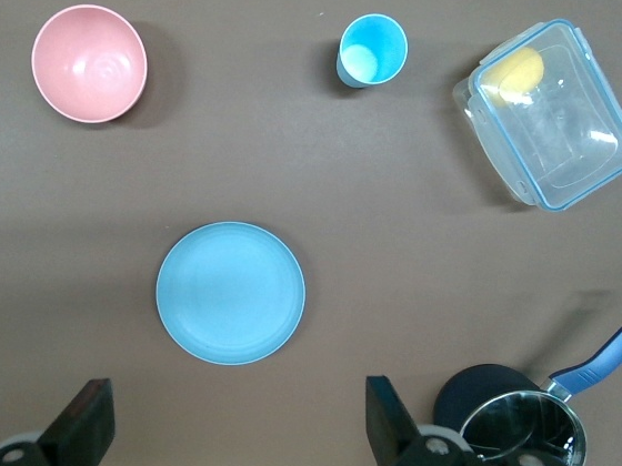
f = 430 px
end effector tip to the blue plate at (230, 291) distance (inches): 17.1
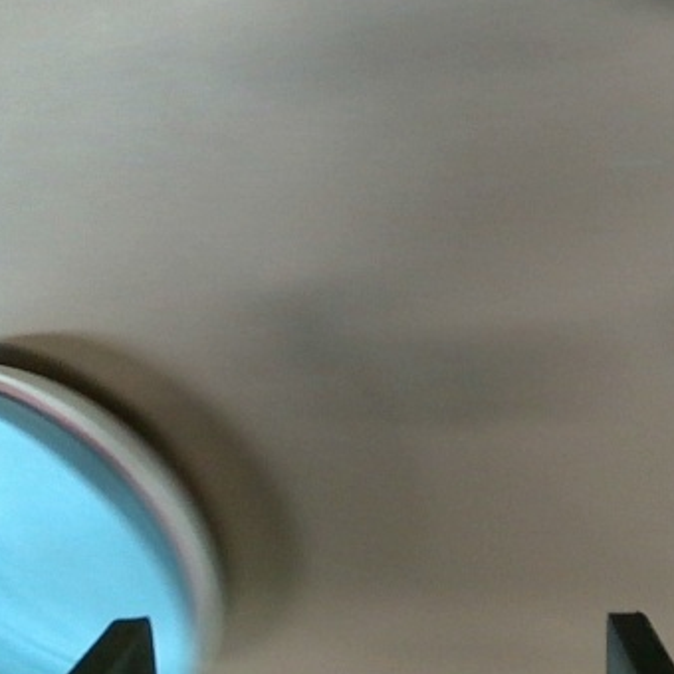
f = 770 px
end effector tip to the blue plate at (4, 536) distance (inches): 11.2
